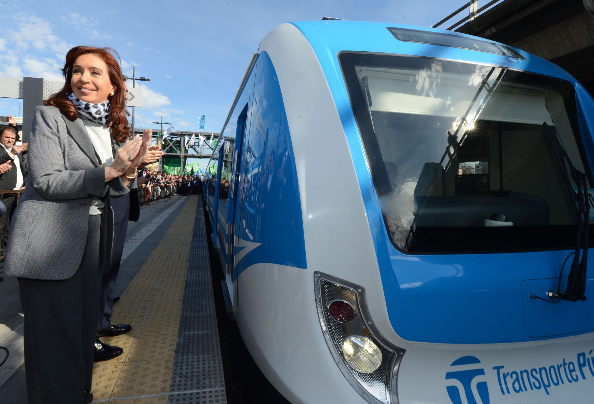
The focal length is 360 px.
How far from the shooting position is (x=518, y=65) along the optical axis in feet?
6.04

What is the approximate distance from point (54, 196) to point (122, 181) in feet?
0.91

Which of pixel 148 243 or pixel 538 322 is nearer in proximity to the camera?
pixel 538 322

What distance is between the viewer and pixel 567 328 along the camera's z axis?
1.36m

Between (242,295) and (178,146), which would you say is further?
(178,146)

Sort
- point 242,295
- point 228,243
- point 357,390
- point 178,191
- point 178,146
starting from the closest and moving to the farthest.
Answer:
point 357,390 → point 242,295 → point 228,243 → point 178,191 → point 178,146

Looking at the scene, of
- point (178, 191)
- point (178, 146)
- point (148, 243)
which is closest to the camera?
point (148, 243)

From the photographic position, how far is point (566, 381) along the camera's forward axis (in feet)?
4.50

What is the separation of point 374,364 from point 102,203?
143cm

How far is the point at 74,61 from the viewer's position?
5.80ft

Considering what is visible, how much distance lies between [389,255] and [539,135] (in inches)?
44.1

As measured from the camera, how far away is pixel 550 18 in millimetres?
7820

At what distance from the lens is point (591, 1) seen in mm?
3729

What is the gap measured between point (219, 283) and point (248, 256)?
2.98 metres

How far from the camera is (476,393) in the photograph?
4.17 ft

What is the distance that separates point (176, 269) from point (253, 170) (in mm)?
3431

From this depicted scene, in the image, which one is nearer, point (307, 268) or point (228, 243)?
point (307, 268)

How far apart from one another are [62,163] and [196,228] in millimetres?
8036

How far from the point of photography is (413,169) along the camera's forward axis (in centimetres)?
153

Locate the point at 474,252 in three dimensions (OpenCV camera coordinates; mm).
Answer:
(676, 194, 1385)

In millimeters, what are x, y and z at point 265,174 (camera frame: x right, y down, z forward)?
(-153, -135, 1771)

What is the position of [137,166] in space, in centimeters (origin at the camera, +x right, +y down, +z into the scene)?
(-73, -16, 166)

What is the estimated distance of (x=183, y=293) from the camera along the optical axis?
12.9 feet
